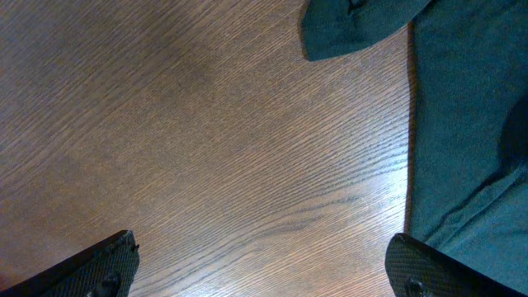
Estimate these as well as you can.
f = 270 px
In the gripper's forward direction, the gap from the tips to the dark garment seen at (468, 219) measures 101 mm.
The dark garment seen at (468, 219) lies to the gripper's right.
